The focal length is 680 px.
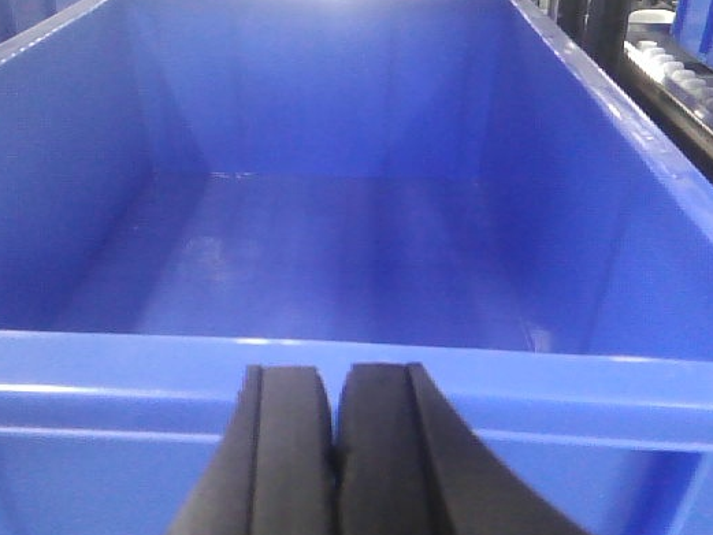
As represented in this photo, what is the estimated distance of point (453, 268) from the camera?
0.498 metres

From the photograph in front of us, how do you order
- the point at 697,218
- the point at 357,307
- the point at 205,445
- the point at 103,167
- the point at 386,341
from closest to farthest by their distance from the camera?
the point at 205,445 < the point at 697,218 < the point at 386,341 < the point at 357,307 < the point at 103,167

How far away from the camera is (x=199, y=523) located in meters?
0.076

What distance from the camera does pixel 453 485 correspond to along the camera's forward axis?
8.0cm

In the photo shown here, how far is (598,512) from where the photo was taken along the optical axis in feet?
0.668

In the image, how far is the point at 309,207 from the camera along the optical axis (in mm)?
573

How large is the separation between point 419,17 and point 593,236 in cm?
29.8

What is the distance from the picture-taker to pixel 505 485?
80 mm

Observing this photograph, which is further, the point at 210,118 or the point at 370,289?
the point at 210,118

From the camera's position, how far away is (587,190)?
34.4cm

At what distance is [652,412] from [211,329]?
1.029 feet

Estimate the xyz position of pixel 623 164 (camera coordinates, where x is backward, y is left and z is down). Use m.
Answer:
(-0.302, -0.117, -0.045)

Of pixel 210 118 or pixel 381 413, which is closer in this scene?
pixel 381 413

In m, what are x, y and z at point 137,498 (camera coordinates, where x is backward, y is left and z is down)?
(-0.195, 0.062, 0.065)

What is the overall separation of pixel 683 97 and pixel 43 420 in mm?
822

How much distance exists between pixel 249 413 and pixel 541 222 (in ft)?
1.174

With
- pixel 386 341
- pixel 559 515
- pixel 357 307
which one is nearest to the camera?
pixel 559 515

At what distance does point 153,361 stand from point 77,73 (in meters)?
0.364

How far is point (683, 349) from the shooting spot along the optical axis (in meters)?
0.248

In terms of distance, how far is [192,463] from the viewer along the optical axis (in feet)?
0.605

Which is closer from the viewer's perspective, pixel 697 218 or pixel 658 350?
pixel 697 218

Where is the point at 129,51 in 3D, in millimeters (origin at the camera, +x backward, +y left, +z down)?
(-557, 190, -182)

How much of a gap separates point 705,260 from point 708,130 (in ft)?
1.879
